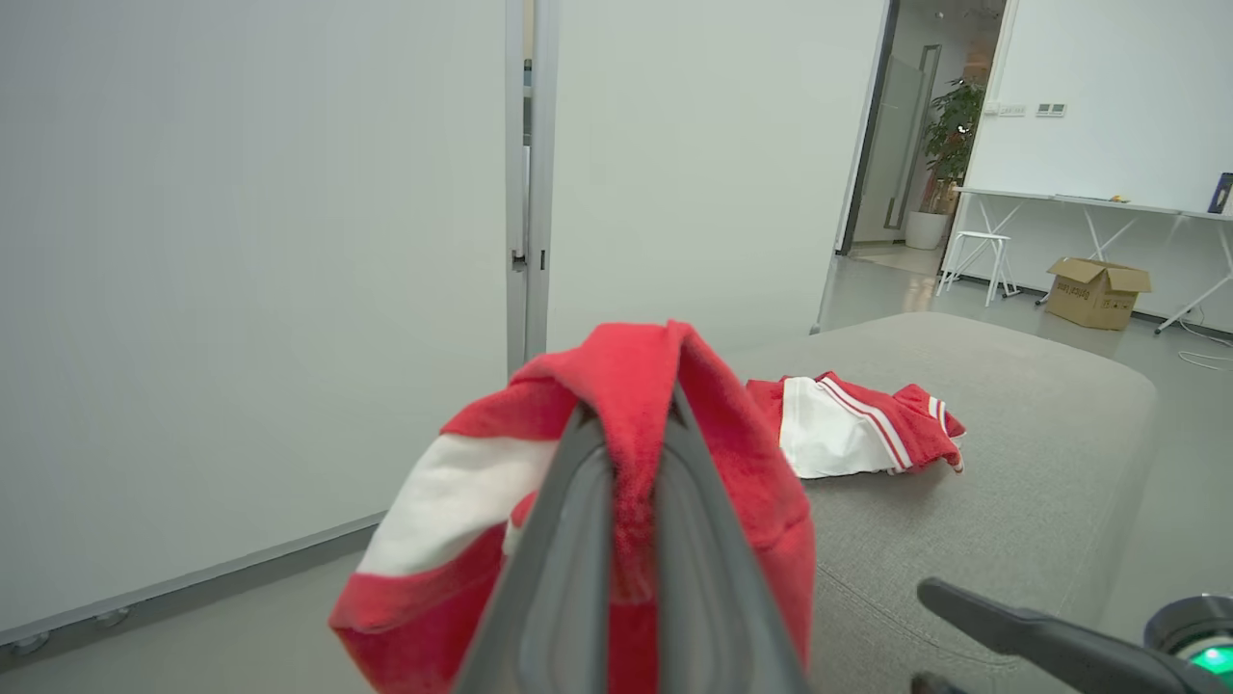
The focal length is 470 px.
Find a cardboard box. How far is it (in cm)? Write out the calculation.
Location: (1098, 287)
Opposite edges: (1090, 326), (1103, 262)
Span in the image = √((1103 − 1090)² + (326 − 262)²) = 65 px
Actual span ≈ 34.2 cm
Distance from the camera = focal length × actual span / span in the image = 470 × 34.2 / 65 = 247.3 cm
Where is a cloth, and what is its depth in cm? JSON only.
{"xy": [853, 430], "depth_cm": 47.9}
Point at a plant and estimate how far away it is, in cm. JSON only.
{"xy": [952, 131], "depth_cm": 417.2}
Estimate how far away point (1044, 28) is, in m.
2.745
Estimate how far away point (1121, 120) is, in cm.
256.0
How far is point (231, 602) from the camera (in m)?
0.671
